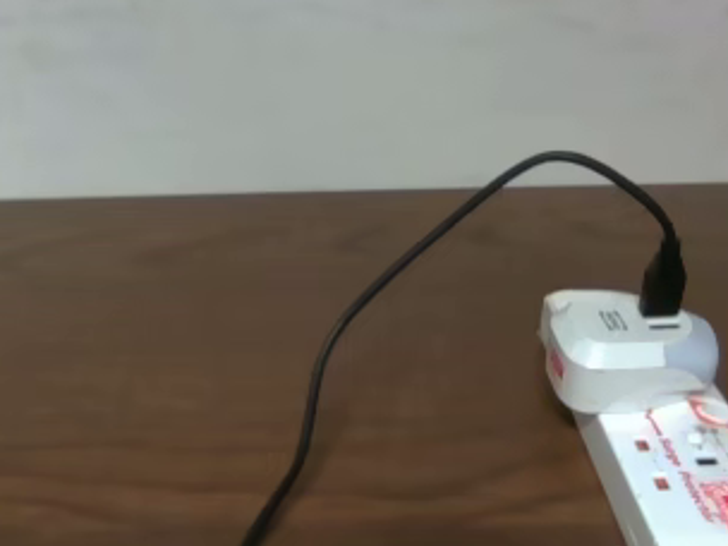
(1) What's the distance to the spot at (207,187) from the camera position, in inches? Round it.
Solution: 24 in
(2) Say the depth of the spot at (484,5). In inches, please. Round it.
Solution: 22 in
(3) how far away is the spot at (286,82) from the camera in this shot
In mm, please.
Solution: 582 mm
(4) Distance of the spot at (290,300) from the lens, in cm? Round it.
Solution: 47 cm
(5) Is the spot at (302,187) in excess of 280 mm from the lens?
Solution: yes
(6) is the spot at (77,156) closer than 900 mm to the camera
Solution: yes
